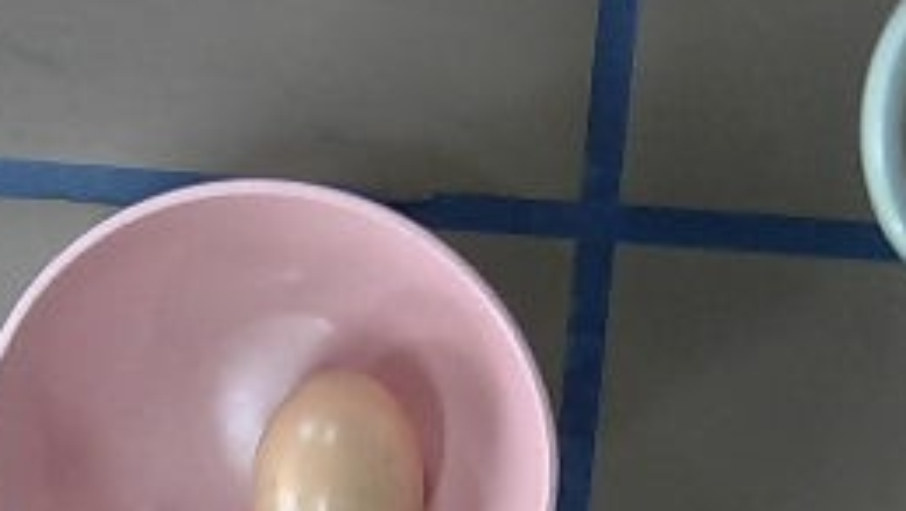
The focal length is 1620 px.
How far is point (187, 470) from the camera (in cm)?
41.9
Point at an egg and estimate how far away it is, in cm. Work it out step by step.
Position in the image: (344, 481)
Edges: (257, 488), (425, 488)
Span in the image = 425 − 257 = 168 px
Actual span ≈ 4.2 cm
Distance from the camera = focal length × actual span ÷ span in the image = 1620 × 4.2 ÷ 168 = 40.5 cm
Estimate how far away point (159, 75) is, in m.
0.405
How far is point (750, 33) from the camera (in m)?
0.398
